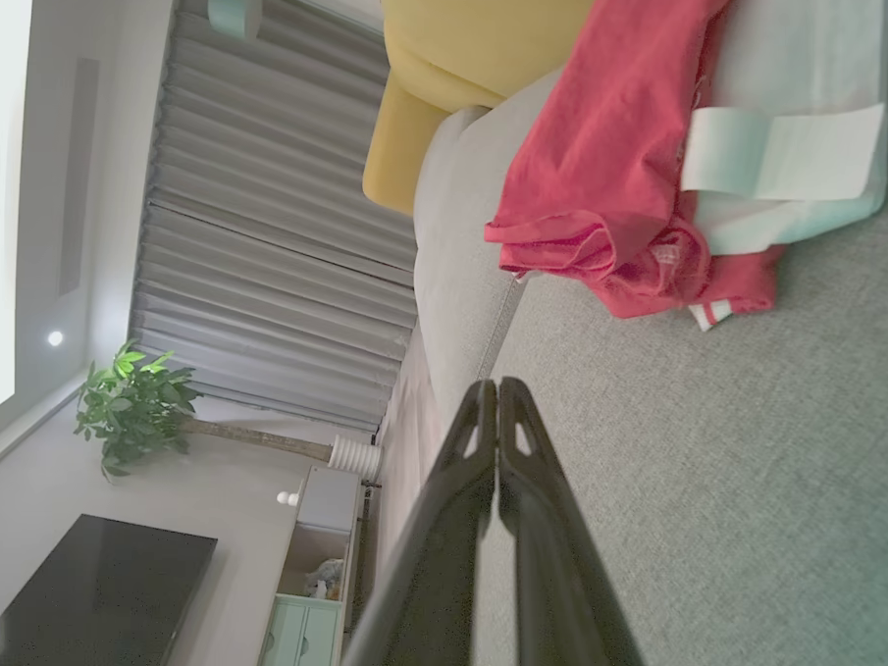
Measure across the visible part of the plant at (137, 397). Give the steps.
Physical span ~ 78.2 cm
Opposite edges: (124, 473), (145, 353)
Span in the image = sqrt((145 - 124)**2 + (473 - 353)**2) = 122 px
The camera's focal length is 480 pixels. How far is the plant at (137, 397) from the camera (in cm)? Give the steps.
Depth = focal length * physical span / span in the image = 480 * 78.2 / 122 = 307.7 cm
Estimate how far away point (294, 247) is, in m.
3.551
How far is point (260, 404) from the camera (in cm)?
398.7
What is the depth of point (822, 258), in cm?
14.3
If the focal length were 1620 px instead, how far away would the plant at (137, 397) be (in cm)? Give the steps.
Depth = focal length * physical span / span in the image = 1620 * 78.2 / 122 = 1038.4 cm
